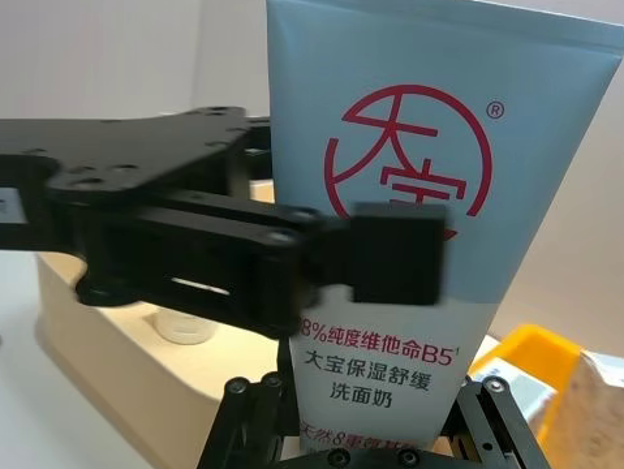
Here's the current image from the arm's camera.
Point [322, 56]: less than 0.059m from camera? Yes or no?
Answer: No
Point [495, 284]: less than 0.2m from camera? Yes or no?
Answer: Yes
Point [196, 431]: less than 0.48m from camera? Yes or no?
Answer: Yes
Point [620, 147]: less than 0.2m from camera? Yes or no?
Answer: No
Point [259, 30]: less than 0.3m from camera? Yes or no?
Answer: No
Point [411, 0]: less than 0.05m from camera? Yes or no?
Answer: No
